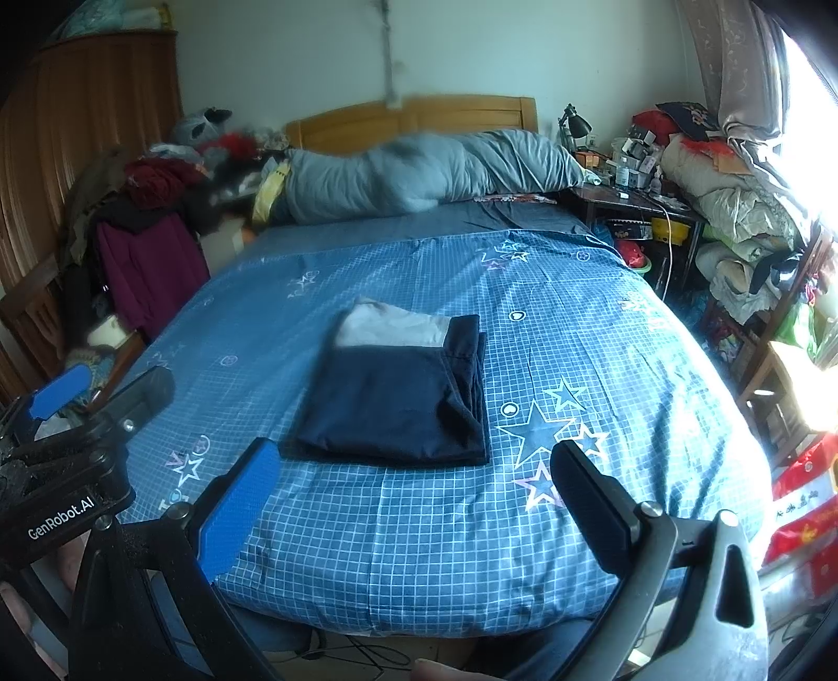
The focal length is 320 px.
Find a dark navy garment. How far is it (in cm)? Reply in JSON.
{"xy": [388, 398], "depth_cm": 46.8}
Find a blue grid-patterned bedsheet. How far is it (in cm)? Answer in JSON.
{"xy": [449, 551], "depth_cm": 31.1}
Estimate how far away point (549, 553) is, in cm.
29.0
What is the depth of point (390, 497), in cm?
37.4
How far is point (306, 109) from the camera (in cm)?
139.6
